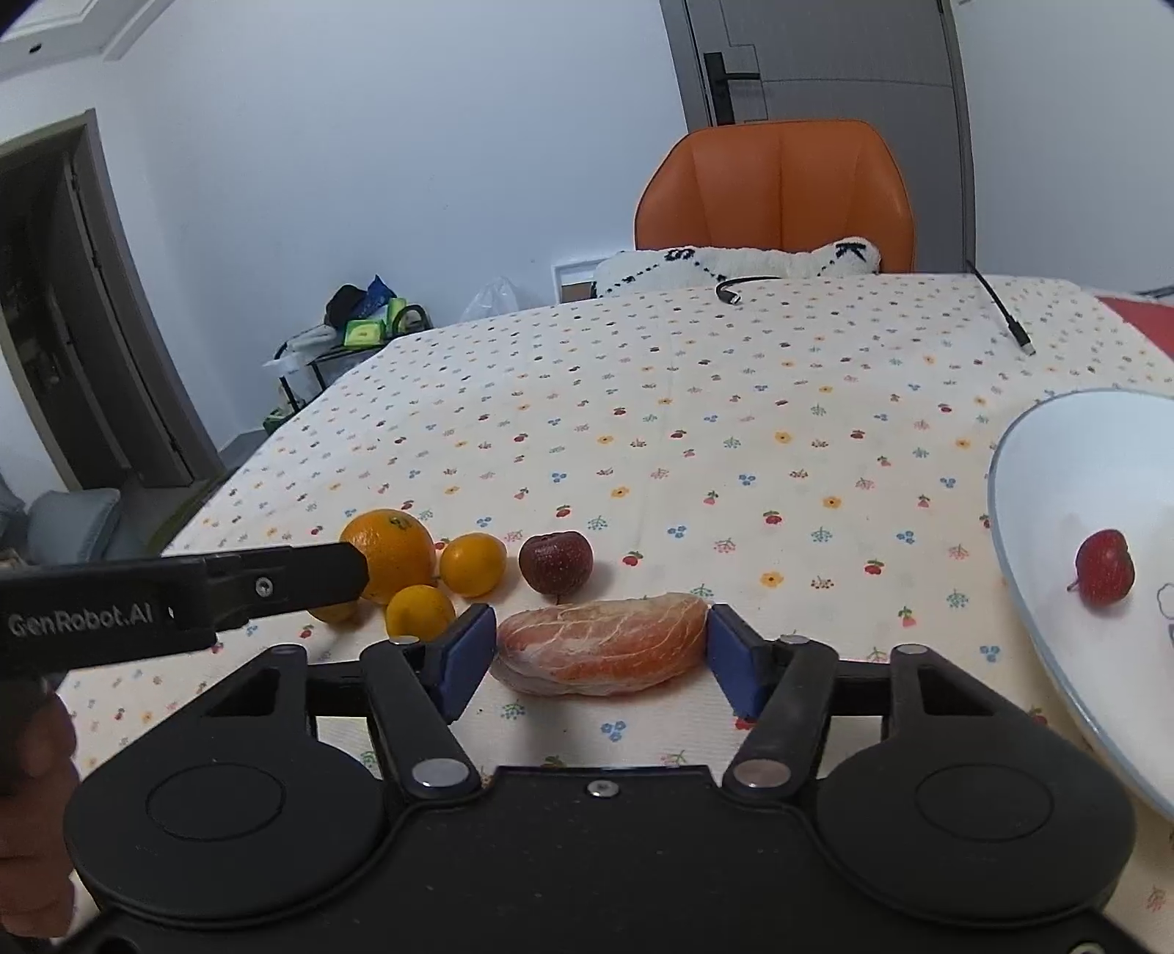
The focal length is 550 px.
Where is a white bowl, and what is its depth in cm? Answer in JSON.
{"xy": [1073, 439], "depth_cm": 15.5}
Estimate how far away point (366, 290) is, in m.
1.80
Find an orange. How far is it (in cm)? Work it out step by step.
Pixel: (475, 558)
Edge pixels: (439, 565), (505, 565)
Span in the image = 505 - 439 = 66 px
Physical span ≈ 2.5 cm
Distance = focal length * physical span / span in the image = 550 * 2.5 / 66 = 20.8 cm
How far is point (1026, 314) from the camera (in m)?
0.31
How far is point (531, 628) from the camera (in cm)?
14.9
